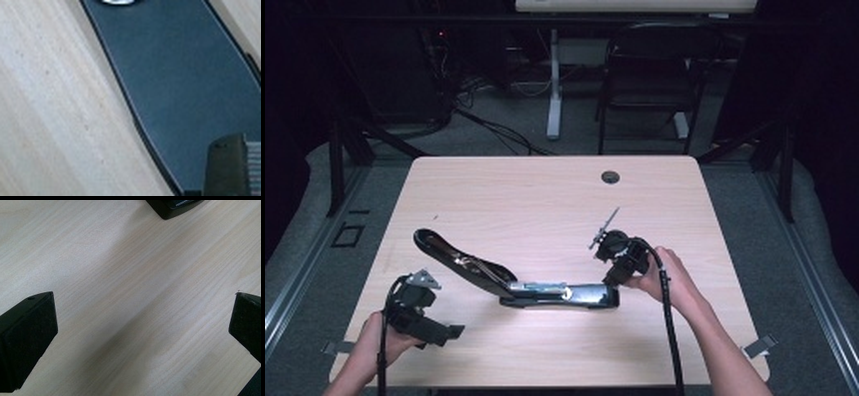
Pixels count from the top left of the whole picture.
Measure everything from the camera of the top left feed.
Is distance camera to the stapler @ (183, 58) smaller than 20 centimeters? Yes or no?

yes

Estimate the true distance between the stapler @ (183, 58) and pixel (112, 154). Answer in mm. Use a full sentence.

The segment joining the stapler @ (183, 58) and pixel (112, 154) has a length of 50 millimeters.

